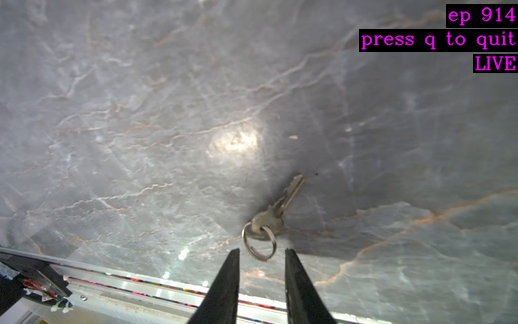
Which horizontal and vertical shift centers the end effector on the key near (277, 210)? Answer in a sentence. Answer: Aligning the claw with the key near (277, 210) in the tool frame takes 0.9 centimetres to the right and 2.6 centimetres up.
